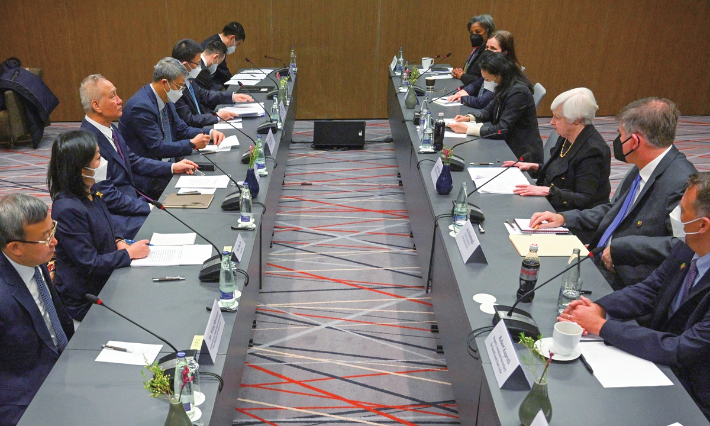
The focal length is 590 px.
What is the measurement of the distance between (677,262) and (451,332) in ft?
3.48

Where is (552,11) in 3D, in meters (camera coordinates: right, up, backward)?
(2.45, 2.50, -7.30)

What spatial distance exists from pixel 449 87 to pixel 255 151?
115 inches

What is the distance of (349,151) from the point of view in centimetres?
657

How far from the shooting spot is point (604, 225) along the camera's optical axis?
3.06 metres

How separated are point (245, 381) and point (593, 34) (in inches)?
255

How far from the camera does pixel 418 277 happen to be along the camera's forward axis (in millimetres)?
4113

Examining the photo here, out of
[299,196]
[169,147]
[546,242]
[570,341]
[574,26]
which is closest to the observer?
[570,341]

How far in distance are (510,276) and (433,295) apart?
36.7 inches

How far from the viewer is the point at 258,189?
3.45 m

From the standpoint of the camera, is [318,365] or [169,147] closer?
[318,365]

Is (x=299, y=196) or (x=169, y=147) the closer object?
(x=169, y=147)

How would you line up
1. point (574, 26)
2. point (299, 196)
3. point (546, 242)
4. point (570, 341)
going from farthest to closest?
point (574, 26)
point (299, 196)
point (546, 242)
point (570, 341)

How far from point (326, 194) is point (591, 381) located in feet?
12.0

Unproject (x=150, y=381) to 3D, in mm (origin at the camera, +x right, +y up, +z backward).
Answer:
(-628, -519, -1810)

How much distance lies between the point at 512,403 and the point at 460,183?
6.36 ft

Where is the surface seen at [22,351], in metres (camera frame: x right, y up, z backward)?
(-1.17, -0.49, -2.07)

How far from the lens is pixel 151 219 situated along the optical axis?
3141 mm

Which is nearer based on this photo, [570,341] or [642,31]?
[570,341]

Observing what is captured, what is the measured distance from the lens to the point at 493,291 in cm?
251

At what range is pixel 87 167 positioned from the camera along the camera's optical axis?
2.64 m

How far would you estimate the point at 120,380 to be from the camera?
1.96 m

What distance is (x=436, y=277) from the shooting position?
11.1ft
